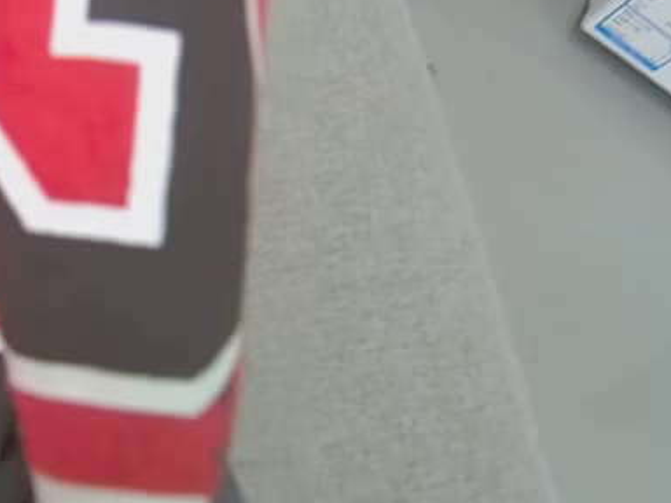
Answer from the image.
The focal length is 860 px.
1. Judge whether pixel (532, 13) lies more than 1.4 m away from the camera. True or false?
false
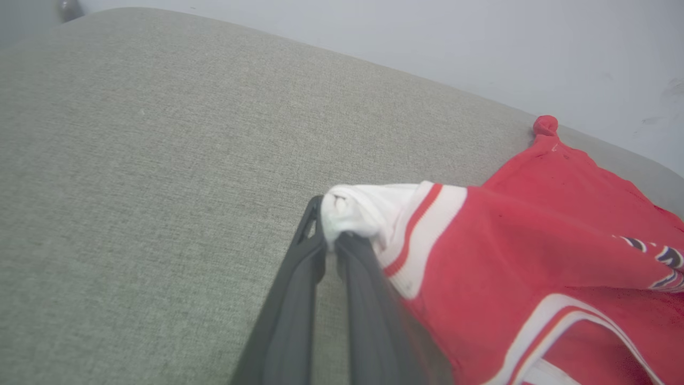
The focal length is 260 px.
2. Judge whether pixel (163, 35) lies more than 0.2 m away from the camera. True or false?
true
